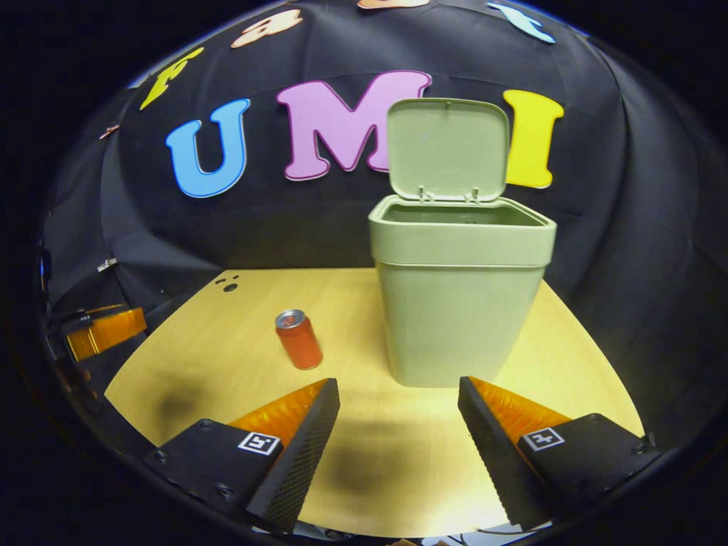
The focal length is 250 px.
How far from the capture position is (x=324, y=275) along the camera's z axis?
2.487 feet

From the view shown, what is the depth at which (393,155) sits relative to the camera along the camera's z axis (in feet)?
1.127

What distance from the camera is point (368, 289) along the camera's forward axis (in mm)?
658

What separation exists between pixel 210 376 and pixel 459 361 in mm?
476

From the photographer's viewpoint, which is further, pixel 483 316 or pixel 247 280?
pixel 247 280

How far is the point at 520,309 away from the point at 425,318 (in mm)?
114

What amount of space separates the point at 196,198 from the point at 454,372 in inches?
33.28

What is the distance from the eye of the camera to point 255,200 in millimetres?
603

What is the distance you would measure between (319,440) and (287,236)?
2.184 ft

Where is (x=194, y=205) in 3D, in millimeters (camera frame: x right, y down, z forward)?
(-555, -249, 614)

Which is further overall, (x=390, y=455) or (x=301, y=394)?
(x=390, y=455)

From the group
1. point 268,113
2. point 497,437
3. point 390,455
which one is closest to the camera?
point 497,437

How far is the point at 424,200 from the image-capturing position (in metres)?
0.372

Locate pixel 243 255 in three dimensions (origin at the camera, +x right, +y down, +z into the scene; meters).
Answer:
(-0.421, -0.072, 0.772)

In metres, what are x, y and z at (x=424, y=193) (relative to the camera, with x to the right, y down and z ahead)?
(0.095, -0.148, 0.372)

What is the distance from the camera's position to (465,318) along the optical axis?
25.5 cm

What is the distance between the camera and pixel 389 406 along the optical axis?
0.321 meters

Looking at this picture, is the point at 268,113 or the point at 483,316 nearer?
the point at 483,316

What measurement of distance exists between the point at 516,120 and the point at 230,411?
0.871 meters

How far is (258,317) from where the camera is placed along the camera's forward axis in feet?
1.896

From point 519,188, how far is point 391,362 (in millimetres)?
526

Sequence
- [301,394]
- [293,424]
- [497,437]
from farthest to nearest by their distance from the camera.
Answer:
[301,394] > [293,424] > [497,437]

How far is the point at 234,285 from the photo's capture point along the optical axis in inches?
29.83
